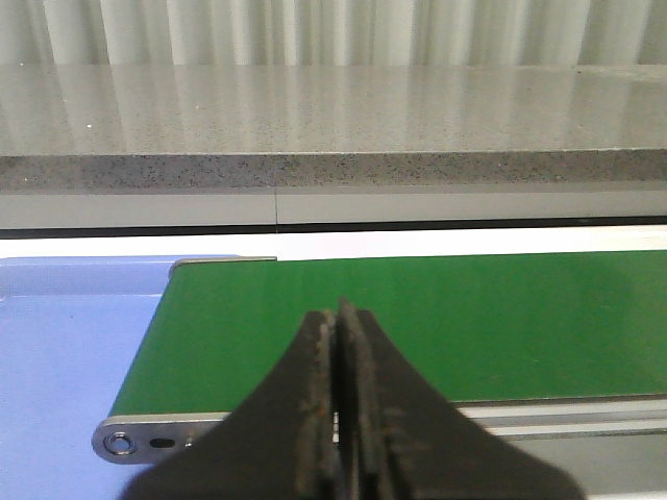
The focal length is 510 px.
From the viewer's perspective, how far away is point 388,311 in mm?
328

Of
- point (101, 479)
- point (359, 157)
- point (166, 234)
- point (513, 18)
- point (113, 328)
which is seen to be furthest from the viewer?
point (513, 18)

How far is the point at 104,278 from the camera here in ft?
1.504

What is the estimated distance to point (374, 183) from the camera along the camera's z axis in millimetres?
558

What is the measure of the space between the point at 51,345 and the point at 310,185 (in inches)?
11.18

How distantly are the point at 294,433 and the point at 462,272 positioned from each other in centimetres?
31.9

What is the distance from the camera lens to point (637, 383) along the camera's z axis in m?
0.270

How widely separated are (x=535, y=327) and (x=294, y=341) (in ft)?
0.828

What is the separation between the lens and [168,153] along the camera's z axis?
1.755ft

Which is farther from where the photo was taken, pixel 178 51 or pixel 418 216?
pixel 178 51

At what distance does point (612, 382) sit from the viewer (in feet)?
0.889

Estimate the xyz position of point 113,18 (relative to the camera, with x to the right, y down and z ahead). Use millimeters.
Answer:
(-437, -412, 1017)

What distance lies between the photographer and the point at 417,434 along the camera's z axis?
67 millimetres

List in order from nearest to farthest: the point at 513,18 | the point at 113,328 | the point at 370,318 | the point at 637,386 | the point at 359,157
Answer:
the point at 370,318 → the point at 637,386 → the point at 113,328 → the point at 359,157 → the point at 513,18

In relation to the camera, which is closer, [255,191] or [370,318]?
[370,318]

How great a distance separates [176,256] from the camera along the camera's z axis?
469 mm

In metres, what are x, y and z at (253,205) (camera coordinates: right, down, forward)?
(-0.091, -0.024, 0.576)

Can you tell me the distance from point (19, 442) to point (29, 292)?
0.583 feet

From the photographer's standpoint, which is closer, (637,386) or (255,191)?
(637,386)

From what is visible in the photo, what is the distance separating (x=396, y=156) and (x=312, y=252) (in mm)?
136

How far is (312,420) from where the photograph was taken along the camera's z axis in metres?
0.071

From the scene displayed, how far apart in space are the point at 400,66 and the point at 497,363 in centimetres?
85.5

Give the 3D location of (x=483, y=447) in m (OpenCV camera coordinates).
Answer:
(0.018, 0.027, 0.064)
